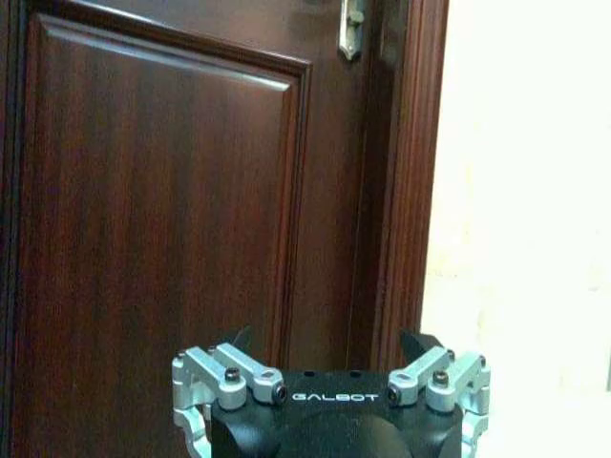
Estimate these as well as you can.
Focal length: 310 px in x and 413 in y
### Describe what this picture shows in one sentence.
A robot gripper with two jointed metal fingers is in front of a wooden door with a metal handle plate, next to a pale wall.

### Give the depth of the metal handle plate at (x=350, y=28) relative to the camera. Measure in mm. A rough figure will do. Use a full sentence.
The range from the camera to the metal handle plate at (x=350, y=28) is 550 millimeters.

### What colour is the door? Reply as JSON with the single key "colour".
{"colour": "dark brown"}

